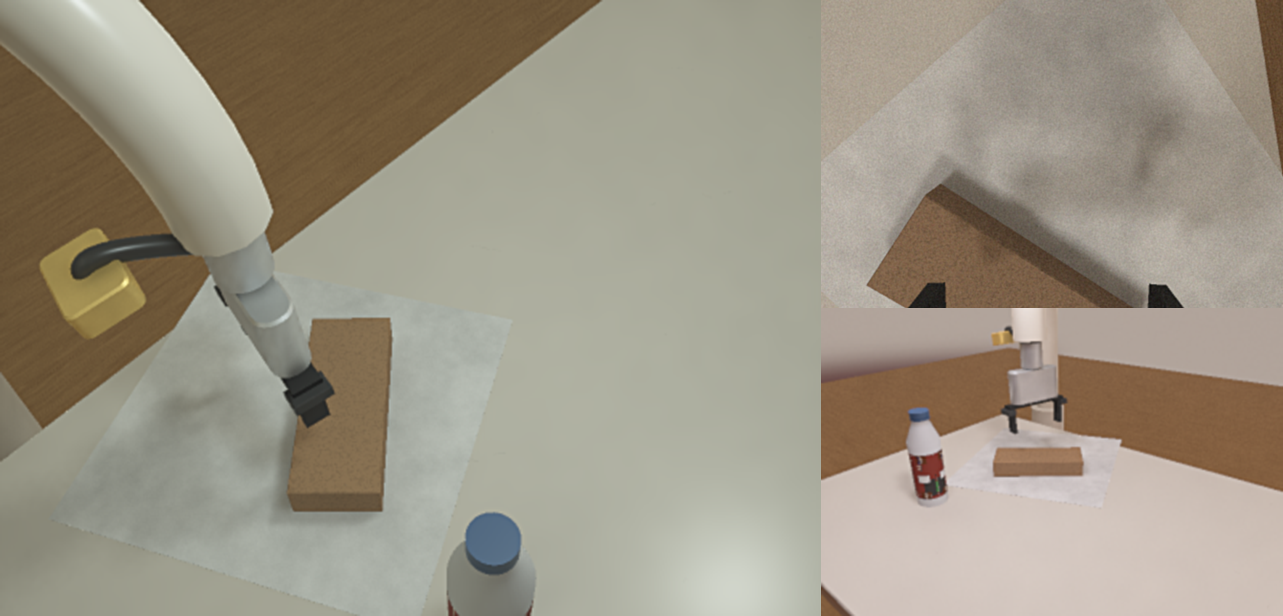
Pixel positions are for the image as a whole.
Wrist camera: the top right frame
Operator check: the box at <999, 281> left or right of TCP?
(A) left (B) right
A
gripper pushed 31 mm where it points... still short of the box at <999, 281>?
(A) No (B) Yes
B
